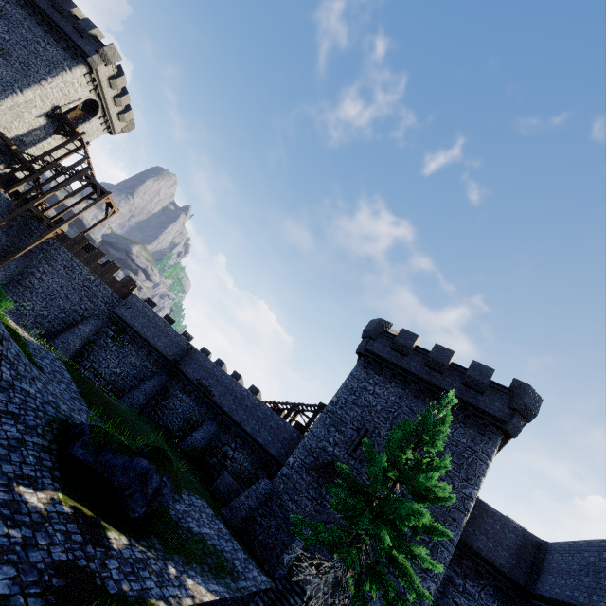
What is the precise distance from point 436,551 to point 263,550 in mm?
9232

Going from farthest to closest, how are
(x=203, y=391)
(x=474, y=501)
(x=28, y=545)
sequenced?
(x=203, y=391), (x=474, y=501), (x=28, y=545)

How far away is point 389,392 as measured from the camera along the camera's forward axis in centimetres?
2106

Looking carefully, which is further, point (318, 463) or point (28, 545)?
point (318, 463)

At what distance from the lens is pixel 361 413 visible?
67.8ft

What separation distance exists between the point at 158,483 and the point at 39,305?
26.9m

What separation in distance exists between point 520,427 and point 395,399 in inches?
280

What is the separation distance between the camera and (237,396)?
27188 millimetres

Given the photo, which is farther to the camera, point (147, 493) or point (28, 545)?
point (147, 493)

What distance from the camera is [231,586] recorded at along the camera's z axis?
12.1 m

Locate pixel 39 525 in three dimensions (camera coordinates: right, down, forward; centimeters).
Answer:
(-629, 530, 723)

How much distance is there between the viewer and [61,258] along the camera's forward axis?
97.0 feet

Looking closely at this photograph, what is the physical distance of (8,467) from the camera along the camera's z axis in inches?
316

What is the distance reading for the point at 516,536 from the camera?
55.4 feet

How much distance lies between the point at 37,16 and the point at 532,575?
57680mm

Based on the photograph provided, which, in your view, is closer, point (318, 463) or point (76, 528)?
point (76, 528)

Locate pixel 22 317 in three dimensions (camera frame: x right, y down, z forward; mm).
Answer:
(-25669, 1342, 27703)

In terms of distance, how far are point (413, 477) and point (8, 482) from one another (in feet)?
38.1

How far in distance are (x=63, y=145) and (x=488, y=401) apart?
4534 centimetres

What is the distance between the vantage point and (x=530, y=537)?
16672 millimetres

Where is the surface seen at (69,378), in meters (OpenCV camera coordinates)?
(-13.58, 4.38, 17.62)

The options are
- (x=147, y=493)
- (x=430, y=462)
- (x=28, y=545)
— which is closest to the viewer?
(x=28, y=545)

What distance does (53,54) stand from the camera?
95.8 feet
